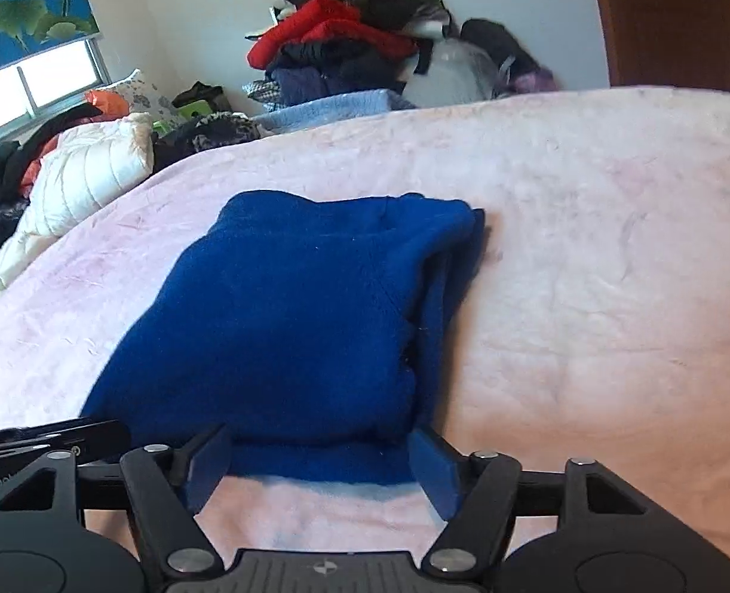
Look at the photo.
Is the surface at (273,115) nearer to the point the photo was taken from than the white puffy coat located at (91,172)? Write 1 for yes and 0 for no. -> 0
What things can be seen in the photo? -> Folded garment, bed, piled clothes, window, gripper
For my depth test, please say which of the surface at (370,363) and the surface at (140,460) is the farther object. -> The surface at (370,363).
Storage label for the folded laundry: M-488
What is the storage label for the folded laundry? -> M-488
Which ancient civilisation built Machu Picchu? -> The Inca
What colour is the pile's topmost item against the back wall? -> Red
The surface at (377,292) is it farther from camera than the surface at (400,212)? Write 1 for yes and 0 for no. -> 0
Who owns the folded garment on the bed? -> I can't tell who owns it from the photo.
